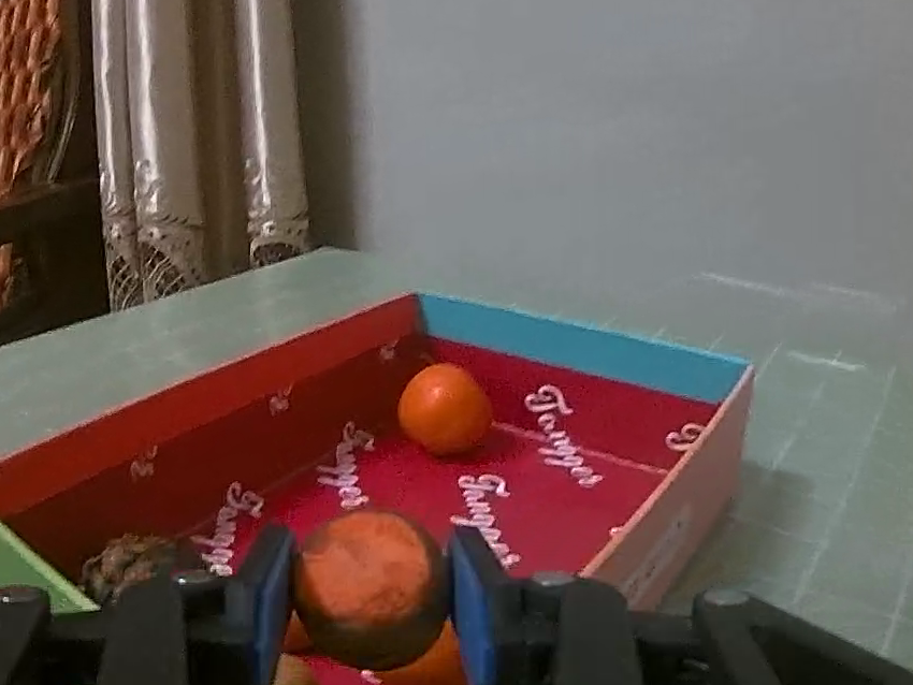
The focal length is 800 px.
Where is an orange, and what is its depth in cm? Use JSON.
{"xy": [441, 407], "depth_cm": 32.6}
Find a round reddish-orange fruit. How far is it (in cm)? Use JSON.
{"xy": [370, 592], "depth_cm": 11.3}
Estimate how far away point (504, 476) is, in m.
0.324
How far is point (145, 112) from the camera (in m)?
0.700
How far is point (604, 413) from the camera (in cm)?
32.8
